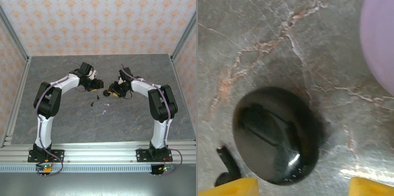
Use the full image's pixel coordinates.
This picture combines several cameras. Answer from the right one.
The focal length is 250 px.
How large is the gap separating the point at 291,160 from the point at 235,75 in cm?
6.3

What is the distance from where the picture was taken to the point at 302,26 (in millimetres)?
107

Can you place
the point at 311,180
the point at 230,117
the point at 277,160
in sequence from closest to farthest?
1. the point at 277,160
2. the point at 311,180
3. the point at 230,117

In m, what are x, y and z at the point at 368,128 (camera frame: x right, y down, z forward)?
(0.030, 0.013, 0.103)

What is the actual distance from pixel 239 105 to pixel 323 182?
0.058 meters

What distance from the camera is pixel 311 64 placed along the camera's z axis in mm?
110

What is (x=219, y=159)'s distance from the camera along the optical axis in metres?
0.184

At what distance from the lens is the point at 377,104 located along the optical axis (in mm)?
97

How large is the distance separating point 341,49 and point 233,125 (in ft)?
0.219

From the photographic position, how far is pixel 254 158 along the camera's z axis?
12.1 centimetres

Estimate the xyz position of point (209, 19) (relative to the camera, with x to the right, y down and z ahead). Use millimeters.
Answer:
(-49, -45, 141)

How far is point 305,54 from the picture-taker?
110 millimetres

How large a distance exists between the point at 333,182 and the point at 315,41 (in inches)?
2.77

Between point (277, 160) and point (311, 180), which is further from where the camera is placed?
point (311, 180)

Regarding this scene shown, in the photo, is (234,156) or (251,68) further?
(234,156)

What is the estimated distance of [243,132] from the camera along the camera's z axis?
0.401ft

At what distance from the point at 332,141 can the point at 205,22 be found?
99 millimetres

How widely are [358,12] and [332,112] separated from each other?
0.144 ft

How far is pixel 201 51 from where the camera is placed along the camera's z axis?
156 mm

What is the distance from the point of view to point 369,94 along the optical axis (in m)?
0.098

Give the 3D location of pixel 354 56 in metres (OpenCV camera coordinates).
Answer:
(0.023, -0.016, 0.097)

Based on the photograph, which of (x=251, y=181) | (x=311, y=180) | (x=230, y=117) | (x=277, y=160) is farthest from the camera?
(x=230, y=117)
